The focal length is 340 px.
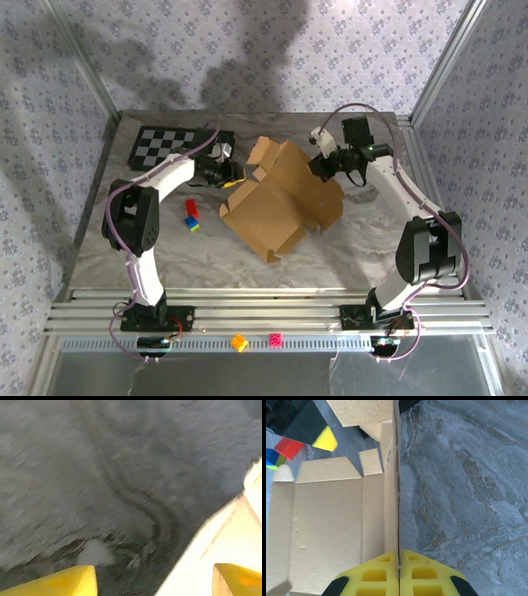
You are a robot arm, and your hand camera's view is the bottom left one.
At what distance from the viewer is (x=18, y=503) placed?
153 mm

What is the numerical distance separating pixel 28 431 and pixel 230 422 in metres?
0.13

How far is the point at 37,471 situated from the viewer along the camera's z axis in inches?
6.05

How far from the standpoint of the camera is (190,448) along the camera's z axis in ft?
0.66

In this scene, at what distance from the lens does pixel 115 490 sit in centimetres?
17.9

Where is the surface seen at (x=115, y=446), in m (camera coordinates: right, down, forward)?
(-0.008, -0.027, 0.172)

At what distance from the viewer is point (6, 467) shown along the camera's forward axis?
14.6 cm

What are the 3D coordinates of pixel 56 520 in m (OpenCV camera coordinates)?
(-0.035, 0.010, 0.165)

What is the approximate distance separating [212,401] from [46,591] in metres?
0.16

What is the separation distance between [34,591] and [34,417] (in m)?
0.09

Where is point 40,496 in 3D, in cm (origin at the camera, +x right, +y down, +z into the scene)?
(-4.1, -0.1, 15.7)

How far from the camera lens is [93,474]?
169mm

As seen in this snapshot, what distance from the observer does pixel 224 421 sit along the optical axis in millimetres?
211

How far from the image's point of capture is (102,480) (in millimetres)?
173

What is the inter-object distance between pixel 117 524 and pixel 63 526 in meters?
0.03

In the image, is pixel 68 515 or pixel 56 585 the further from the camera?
pixel 68 515

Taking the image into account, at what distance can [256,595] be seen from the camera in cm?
7.2

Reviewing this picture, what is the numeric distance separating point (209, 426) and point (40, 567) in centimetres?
12.5

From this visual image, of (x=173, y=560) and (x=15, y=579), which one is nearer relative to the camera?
(x=15, y=579)

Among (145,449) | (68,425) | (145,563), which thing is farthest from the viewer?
(145,563)

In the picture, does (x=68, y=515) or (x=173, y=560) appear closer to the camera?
(x=68, y=515)

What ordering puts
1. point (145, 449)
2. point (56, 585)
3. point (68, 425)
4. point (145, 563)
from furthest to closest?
point (145, 563) → point (145, 449) → point (68, 425) → point (56, 585)

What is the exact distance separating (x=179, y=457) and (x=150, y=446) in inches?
0.89
